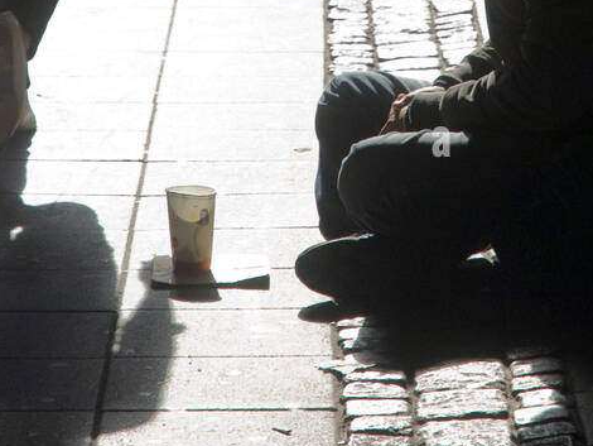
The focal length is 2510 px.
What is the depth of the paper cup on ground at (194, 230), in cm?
519.9
